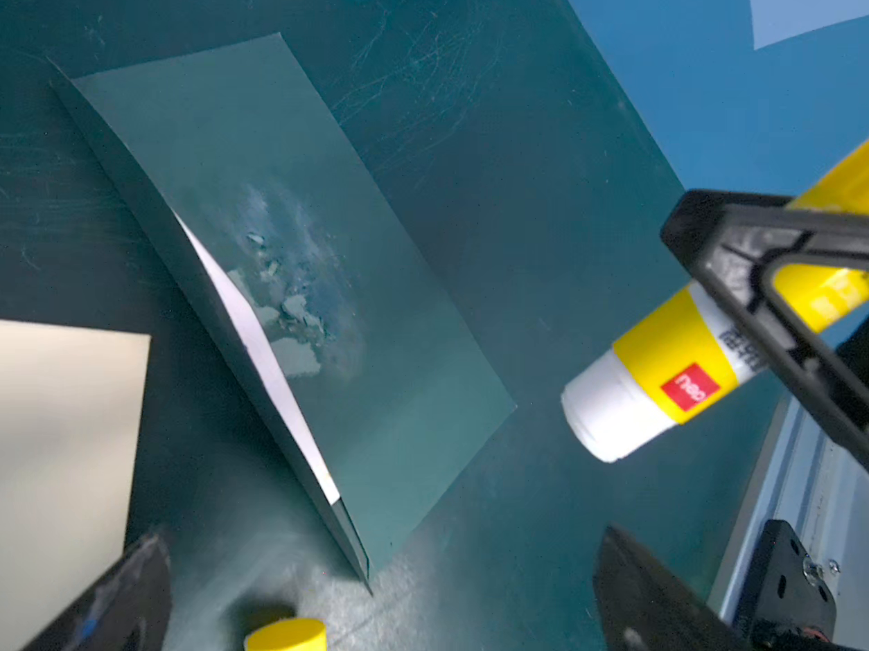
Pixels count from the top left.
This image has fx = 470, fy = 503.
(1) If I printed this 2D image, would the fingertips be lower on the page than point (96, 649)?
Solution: no
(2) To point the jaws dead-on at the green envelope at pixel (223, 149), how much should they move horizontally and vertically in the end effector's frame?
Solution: left by 71 mm and up by 38 mm
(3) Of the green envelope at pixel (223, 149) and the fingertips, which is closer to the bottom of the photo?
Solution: the fingertips
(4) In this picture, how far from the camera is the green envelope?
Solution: 204 mm
